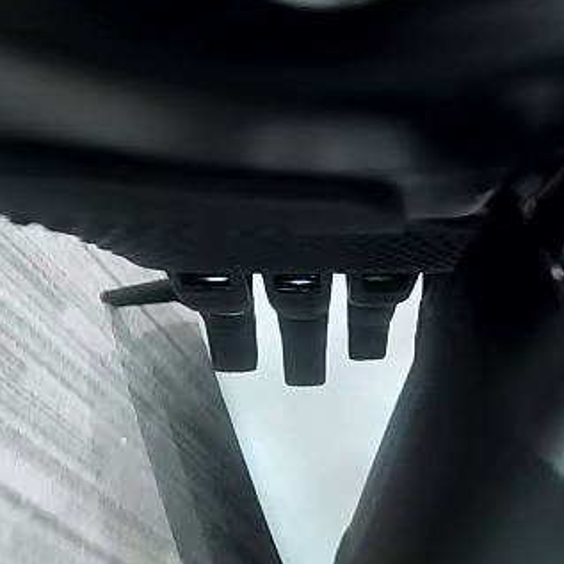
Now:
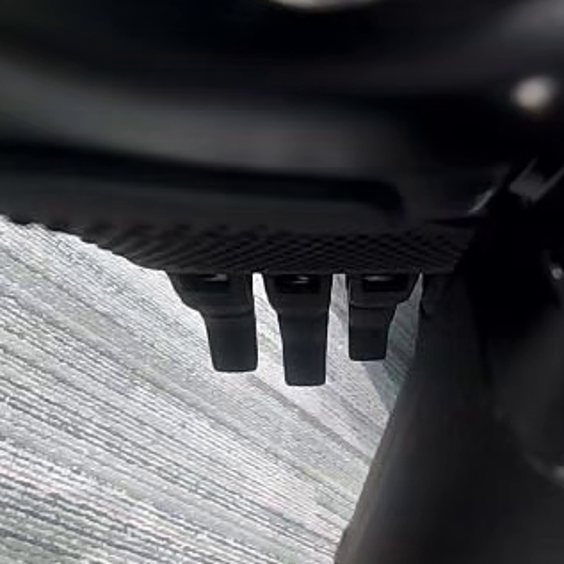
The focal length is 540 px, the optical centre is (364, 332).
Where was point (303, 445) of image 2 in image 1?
[22, 547]
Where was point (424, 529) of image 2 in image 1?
on the gripper
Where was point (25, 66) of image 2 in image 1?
on the gripper
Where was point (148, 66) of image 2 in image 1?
on the gripper
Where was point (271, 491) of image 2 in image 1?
out of view
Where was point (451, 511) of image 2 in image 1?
on the gripper
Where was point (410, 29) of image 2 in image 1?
on the gripper
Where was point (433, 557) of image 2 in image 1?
on the gripper
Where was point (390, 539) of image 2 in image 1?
on the gripper
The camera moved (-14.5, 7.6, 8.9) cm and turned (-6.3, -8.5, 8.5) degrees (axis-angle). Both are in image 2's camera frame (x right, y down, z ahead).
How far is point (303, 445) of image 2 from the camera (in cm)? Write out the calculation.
Match in image 1: (22, 547)
Lens distortion: small
With the camera's turn undone = (22, 547) rotated by (6.3, 8.5, -8.5) degrees = (162, 505)
Shift in x = 162 - 303 = -141 px
Pixels from centre = 162 - 364 = -202 px
Depth = (focal length × move right - pixels from centre × move ahead) / shift = (540 × (-14.5) - (-202) × 8.9) / (-141) = (-7830 - (-1797.8)) / (-141) = -6032.2 / (-141) = 42.8 cm
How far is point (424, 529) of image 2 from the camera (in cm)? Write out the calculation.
Match in image 1: it moves with the camera, so can't triangulate
Estimated depth ≈ 6.6 cm
